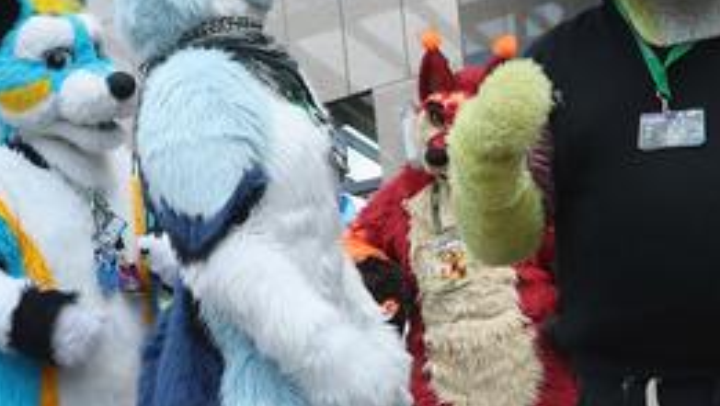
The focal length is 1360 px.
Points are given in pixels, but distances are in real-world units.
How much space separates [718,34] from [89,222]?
1.66 m

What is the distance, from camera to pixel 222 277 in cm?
234

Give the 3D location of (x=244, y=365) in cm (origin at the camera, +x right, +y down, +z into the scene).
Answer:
(-21, 29, 243)

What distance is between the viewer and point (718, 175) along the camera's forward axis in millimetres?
2117

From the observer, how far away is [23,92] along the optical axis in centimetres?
330

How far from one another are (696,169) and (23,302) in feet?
4.88

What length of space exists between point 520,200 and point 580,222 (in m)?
0.11

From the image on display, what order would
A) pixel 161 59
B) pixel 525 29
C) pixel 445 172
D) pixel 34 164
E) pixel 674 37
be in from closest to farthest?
pixel 674 37 < pixel 161 59 < pixel 34 164 < pixel 445 172 < pixel 525 29

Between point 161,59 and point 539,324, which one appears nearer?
point 161,59

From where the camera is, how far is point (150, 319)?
3566mm

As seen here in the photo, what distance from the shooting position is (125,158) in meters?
3.76

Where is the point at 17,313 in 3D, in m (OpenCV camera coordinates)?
(-0.74, 0.24, 2.90)

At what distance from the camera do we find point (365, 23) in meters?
9.85

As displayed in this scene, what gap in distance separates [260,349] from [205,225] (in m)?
0.24

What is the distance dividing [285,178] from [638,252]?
0.65 meters

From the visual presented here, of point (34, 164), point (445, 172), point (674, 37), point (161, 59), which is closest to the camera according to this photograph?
point (674, 37)

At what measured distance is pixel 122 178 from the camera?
3.65m

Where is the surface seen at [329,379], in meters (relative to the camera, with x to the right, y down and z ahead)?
(-0.05, 0.29, 2.21)

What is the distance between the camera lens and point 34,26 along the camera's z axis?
11.0 feet

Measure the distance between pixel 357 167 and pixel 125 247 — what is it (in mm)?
6873

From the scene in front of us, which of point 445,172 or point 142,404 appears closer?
point 142,404

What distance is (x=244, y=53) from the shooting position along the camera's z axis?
8.51 ft
